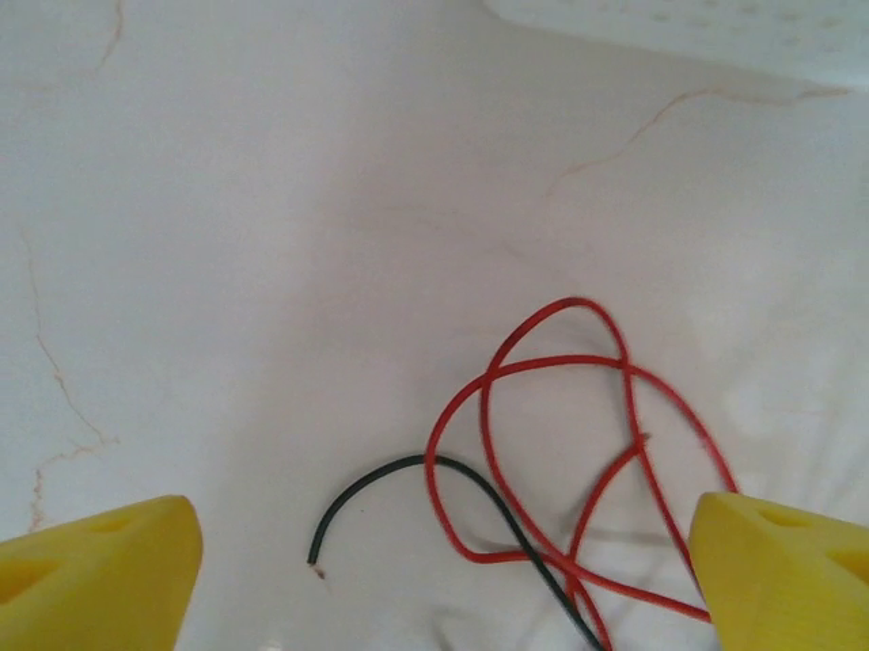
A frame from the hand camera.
Question: Work out how far the gripper fingertips are from the white basket at 804,40. (in cm)
Answer: Approximately 21.6 centimetres

